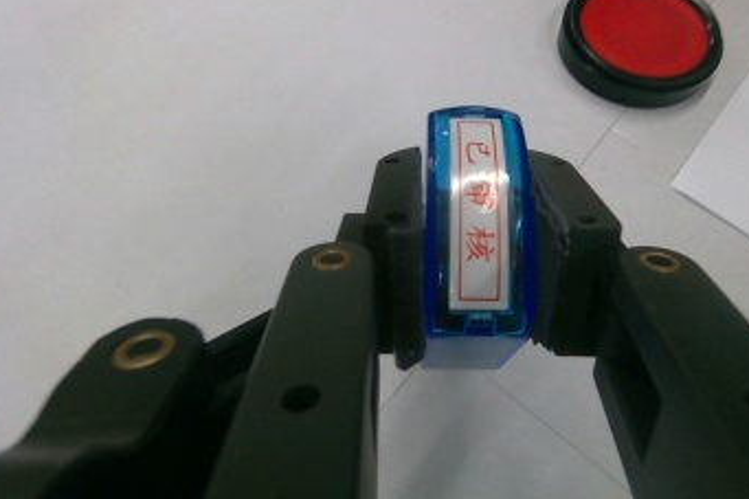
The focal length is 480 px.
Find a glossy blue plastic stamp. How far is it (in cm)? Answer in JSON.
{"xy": [479, 258], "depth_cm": 9.9}
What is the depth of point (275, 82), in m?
0.206
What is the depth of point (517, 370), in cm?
15.6
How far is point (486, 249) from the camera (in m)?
0.099
